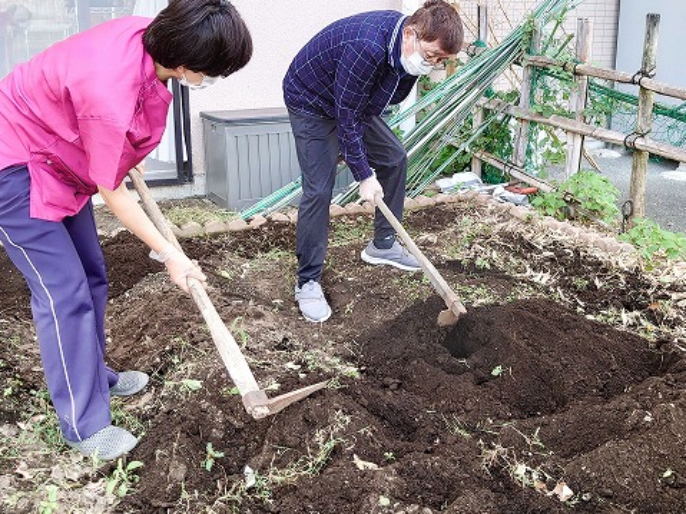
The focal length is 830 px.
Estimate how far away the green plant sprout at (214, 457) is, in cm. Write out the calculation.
Opposite edges: (219, 450), (205, 470)
True size ≈ 7.2 cm
Size in pixels = √((219 - 205)² + (470 - 450)²) = 24 px
Distance from the camera = focal length × true size / size in pixels = 830 × 7.2 / 24 = 249.0 cm
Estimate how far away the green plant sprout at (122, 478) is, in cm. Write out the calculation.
Opposite edges: (136, 460), (115, 496)
True size ≈ 12.5 cm
Size in pixels = √((136 - 115)² + (496 - 460)²) = 42 px
Distance from the camera = focal length × true size / size in pixels = 830 × 12.5 / 42 = 247.0 cm
